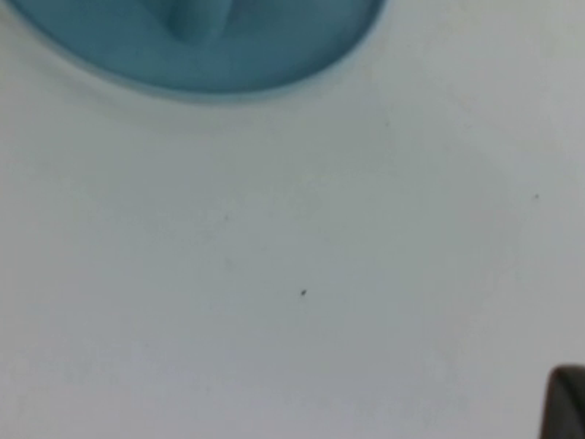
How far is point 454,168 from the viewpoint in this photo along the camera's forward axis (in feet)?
1.24

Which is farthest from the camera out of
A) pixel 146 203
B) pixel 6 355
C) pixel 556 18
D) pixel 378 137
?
pixel 556 18

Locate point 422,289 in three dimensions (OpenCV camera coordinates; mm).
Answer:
(50, 27, 348)

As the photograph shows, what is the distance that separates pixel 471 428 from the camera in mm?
328

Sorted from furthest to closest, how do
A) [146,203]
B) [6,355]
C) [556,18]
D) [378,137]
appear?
1. [556,18]
2. [378,137]
3. [146,203]
4. [6,355]

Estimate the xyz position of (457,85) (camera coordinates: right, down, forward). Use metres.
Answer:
(0.074, -0.061, 0.401)

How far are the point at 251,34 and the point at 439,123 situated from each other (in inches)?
3.56

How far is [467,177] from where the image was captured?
0.38 metres

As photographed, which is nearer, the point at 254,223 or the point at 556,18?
the point at 254,223

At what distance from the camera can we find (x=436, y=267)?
0.35 m

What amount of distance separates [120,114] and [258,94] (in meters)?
0.06

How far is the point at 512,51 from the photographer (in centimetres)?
42.0

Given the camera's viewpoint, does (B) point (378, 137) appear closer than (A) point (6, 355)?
No

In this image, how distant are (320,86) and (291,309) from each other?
0.10m

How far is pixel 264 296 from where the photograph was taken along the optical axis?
0.33m

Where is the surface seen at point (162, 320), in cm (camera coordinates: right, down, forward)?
(-4.6, 3.5, 31.0)

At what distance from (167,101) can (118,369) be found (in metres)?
0.11

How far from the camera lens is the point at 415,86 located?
0.39 m

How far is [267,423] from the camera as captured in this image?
0.30 meters

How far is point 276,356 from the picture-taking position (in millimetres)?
317

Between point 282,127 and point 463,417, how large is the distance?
13.2 centimetres

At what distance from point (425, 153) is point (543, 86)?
0.08m
